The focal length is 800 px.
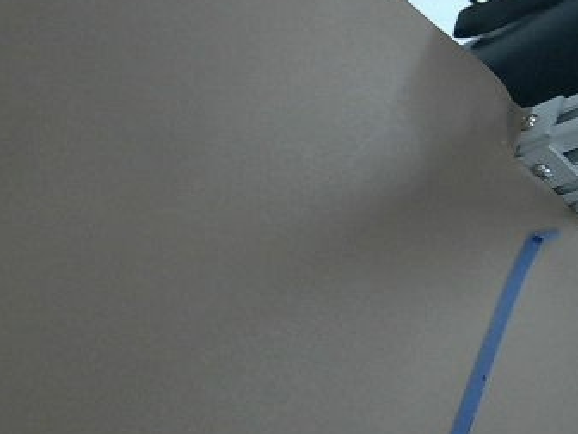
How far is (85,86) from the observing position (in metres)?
0.29

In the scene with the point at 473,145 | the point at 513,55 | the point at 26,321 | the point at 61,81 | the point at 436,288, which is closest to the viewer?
the point at 26,321

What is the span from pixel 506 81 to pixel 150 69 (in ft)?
0.67

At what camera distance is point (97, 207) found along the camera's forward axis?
0.947 feet

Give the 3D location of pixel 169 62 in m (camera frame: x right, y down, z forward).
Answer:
(-0.046, -0.059, 0.314)

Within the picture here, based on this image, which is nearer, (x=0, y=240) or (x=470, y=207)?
(x=0, y=240)

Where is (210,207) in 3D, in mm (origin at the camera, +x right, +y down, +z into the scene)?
(-30, -4, 310)

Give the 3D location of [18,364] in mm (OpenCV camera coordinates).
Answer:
(-86, 47, 266)

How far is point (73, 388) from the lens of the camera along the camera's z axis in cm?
27.3

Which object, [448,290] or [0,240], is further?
[448,290]

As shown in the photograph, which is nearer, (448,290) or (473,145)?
(448,290)

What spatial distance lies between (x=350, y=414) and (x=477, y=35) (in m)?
0.23

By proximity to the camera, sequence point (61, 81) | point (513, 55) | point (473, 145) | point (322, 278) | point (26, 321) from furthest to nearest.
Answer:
1. point (513, 55)
2. point (473, 145)
3. point (322, 278)
4. point (61, 81)
5. point (26, 321)

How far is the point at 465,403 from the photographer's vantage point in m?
0.35

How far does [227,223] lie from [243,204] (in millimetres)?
11

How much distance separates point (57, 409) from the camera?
0.27m

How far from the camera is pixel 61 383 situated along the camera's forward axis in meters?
0.27

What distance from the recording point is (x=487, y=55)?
1.409 feet

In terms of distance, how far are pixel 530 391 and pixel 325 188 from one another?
142mm

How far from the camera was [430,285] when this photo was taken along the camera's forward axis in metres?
0.36

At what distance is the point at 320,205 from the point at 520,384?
13.2cm

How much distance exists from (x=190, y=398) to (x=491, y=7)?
0.27m

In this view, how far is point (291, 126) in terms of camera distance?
0.34m
